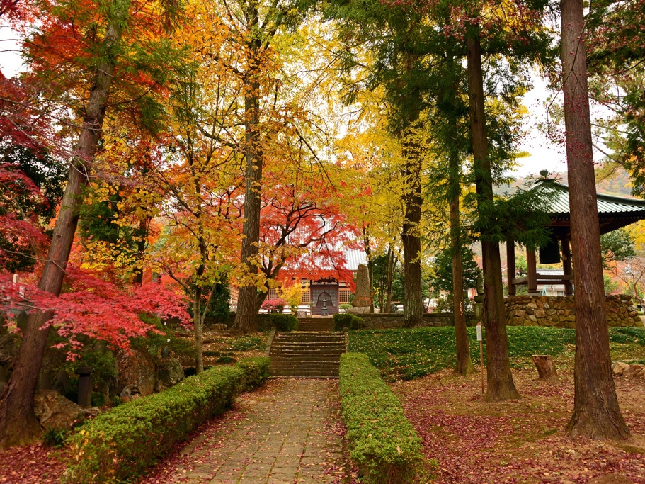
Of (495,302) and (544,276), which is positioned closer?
(495,302)

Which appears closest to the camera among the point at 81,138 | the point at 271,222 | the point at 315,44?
the point at 81,138

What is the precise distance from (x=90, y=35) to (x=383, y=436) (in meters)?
6.86

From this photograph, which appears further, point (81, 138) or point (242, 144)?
point (242, 144)

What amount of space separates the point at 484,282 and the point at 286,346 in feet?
28.6

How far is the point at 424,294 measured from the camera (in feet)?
96.8

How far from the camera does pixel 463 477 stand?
179 inches

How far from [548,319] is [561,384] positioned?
24.6ft

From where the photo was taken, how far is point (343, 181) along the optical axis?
14.8 metres

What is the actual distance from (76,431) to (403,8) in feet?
24.6

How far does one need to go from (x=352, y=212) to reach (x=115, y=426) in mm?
11620

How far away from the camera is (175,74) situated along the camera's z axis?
23.7 feet

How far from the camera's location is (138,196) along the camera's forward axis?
27.9ft

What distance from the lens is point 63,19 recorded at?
670 centimetres

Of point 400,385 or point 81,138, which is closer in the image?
point 81,138

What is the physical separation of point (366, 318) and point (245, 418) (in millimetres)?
10209

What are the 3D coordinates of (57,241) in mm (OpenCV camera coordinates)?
(-3782, -10, 6827)

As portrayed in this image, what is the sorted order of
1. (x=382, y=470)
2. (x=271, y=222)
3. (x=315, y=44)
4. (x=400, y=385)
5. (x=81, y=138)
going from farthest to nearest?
(x=271, y=222) > (x=315, y=44) > (x=400, y=385) > (x=81, y=138) > (x=382, y=470)

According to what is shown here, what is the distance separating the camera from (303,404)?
9435 millimetres

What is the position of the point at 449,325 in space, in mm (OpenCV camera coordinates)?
(4678, 3080, 17425)

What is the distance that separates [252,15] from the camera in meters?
14.3

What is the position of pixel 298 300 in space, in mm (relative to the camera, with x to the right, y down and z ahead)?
(-1195, 2935, 23705)

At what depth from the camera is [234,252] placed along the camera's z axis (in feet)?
33.9
